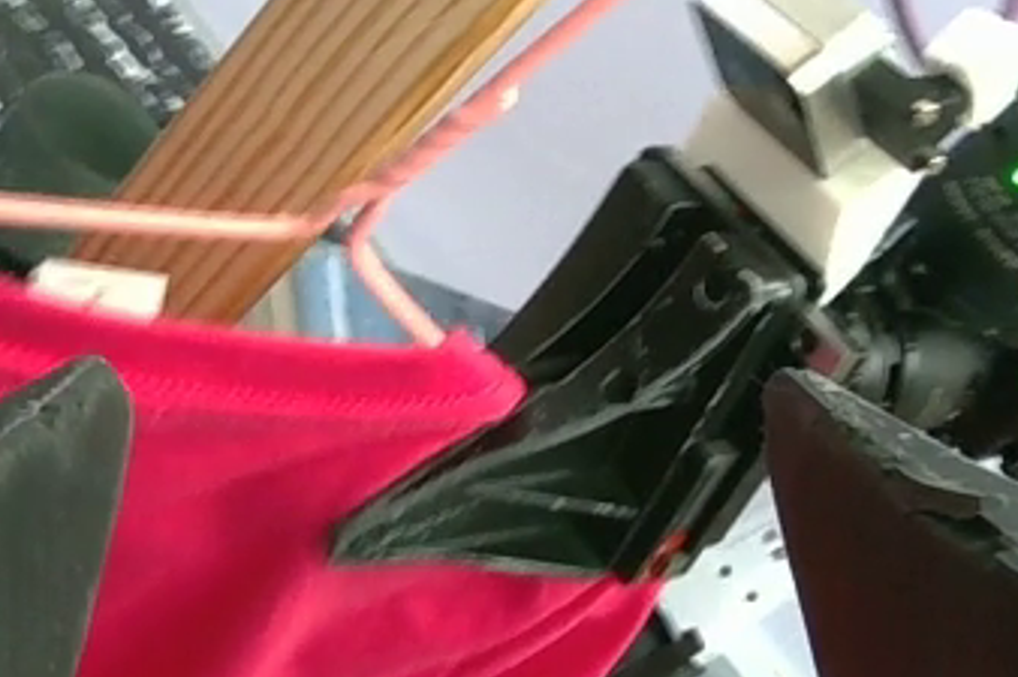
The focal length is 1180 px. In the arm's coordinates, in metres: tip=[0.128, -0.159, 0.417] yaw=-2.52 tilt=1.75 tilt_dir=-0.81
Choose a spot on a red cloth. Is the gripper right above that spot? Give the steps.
Red cloth: at (224, 660)
Where the gripper would land: below the image
Gap right in the image ≈ 0.059 m
Gap up in the image ≈ 0.071 m
Image right, in the arm's axes = (cos(yaw), sin(yaw)) = (cos(-2.52), sin(-2.52)) = (-0.813, -0.582)
Image up, in the arm's axes = (-sin(yaw), cos(yaw)) = (0.582, -0.813)
Move = gap right * image right + gap up * image up = 0.059 * (-0.813, -0.582) + 0.071 * (0.582, -0.813) = (-0.007, -0.092) m
Goal = tip + move = (0.128, -0.159) + (-0.007, -0.092) = (0.121, -0.251) m
Distance to move = sqrt((-0.007)^2 + (-0.092)^2) = 0.092 m
Lined up (within 0.02 m)? 0.092 >= 0.02, so no
